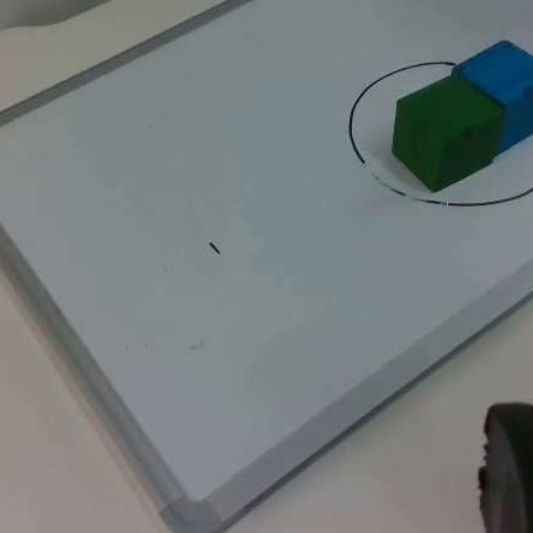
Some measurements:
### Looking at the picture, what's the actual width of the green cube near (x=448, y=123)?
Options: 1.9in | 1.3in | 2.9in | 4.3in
2.9in

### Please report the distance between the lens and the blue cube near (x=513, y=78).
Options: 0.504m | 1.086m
0.504m

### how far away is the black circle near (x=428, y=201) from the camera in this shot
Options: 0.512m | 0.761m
0.512m

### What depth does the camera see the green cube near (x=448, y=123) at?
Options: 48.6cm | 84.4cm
48.6cm

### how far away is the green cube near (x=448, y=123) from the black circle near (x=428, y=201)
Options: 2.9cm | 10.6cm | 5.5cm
5.5cm

